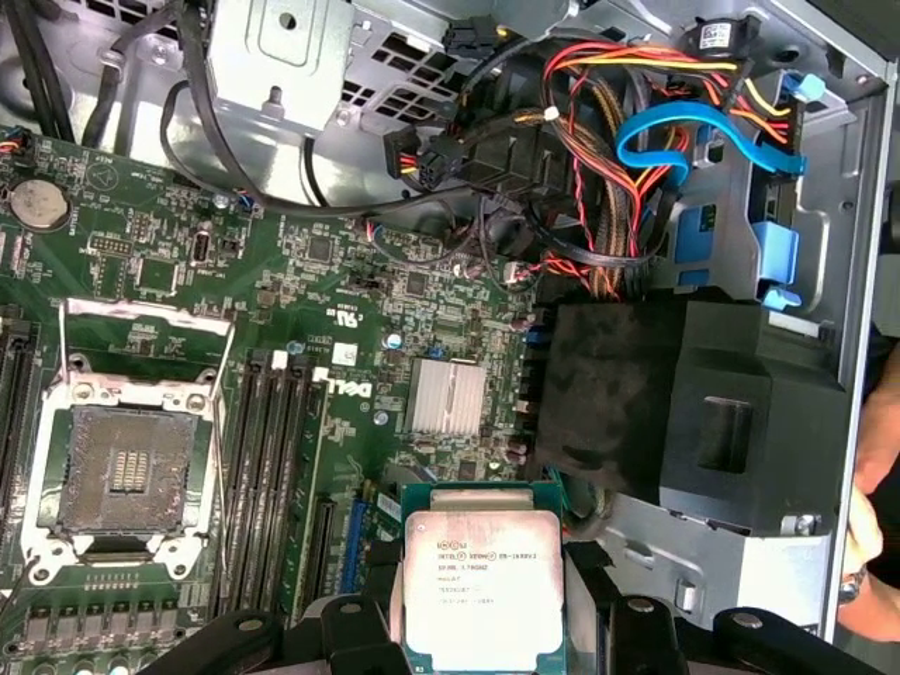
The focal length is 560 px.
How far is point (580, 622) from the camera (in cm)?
12.3
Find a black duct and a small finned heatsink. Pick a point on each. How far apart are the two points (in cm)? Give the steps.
Black duct: pixel (675, 423), depth ≈ 25.5 cm
Small finned heatsink: pixel (453, 393), depth ≈ 32.7 cm
Difference across the image ≈ 10.2 cm
Depth difference = 32.7 - 25.5 = 7.2 cm
Total distance = sqrt(difference across the image^2 + depth difference^2) = sqrt(10.2^2 + 7.2^2) = 12.5 cm
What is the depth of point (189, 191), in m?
0.266
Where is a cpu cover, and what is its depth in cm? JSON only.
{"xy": [139, 311], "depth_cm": 25.8}
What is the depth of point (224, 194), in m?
0.272
